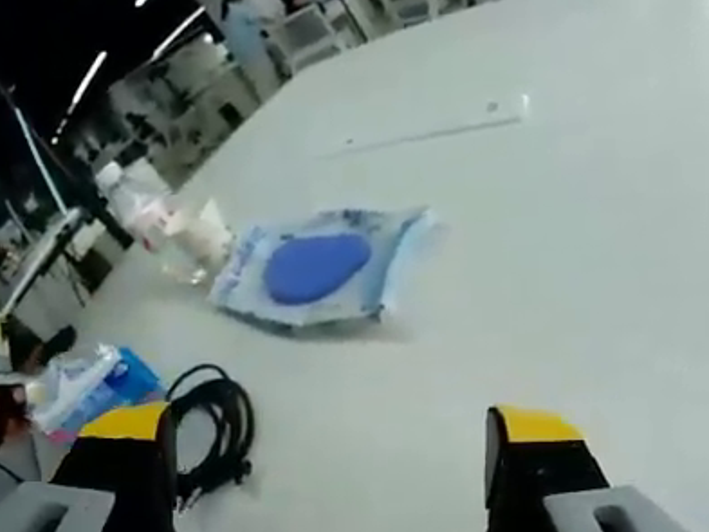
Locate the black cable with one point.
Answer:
[202,422]

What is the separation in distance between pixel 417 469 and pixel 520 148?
27.4 centimetres

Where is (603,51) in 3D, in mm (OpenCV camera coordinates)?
(319, -256, 344)

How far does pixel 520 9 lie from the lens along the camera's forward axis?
58.0cm

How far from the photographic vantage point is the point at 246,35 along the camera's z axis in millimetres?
3103

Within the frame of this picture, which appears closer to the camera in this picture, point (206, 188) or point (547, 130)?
point (547, 130)

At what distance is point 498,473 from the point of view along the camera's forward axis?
83mm

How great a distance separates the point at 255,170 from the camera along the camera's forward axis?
0.62 metres

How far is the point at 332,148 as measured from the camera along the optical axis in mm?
515

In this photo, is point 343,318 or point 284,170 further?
point 284,170

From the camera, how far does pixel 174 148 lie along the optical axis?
4.25 metres

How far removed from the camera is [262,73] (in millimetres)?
3334

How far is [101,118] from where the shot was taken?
4038mm

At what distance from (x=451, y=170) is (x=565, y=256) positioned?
0.509 ft

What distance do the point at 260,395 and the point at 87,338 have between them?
45.6 cm

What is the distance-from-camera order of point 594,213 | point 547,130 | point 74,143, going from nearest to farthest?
point 594,213 → point 547,130 → point 74,143

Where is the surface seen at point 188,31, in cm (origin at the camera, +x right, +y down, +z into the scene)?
(-220.3, -316.1, 409.3)

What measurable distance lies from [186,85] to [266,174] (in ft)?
15.91
